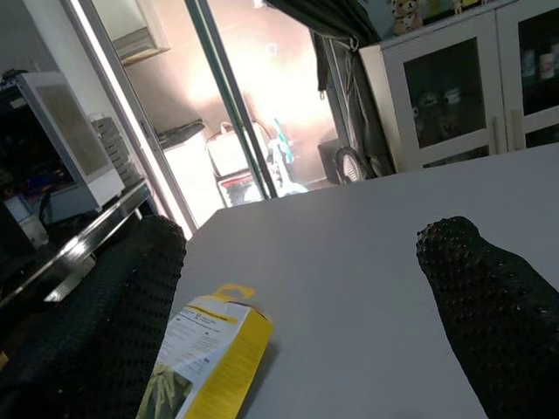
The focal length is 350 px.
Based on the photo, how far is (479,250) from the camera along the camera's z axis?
8.0cm

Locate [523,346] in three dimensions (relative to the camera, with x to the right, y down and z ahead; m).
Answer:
(0.045, 0.026, 0.063)

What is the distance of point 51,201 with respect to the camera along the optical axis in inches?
40.98

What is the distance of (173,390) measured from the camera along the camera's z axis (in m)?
0.240

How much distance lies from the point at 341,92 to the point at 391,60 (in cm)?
36.7

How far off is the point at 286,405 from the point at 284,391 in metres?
0.013

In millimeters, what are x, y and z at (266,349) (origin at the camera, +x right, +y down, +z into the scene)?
(-10, 132, 318)

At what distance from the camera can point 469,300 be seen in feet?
0.257

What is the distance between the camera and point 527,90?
107.6 centimetres

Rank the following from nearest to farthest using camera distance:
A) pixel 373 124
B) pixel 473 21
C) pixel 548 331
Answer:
1. pixel 548 331
2. pixel 473 21
3. pixel 373 124

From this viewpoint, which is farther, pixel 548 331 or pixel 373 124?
pixel 373 124

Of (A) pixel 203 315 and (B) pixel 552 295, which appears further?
(A) pixel 203 315

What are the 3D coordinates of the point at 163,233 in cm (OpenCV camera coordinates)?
(-2.9, 0.8, 9.1)

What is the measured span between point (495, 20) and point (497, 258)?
3.887ft

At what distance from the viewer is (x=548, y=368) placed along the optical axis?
0.190 feet

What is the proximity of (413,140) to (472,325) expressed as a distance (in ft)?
3.792

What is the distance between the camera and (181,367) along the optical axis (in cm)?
25.3

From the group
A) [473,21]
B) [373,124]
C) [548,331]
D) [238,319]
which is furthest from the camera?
[373,124]

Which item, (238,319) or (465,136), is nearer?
(238,319)

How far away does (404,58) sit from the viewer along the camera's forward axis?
3.407 ft

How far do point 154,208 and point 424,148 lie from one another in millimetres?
990

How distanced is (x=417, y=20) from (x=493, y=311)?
135.0cm

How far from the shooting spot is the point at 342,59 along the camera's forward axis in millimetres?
1329
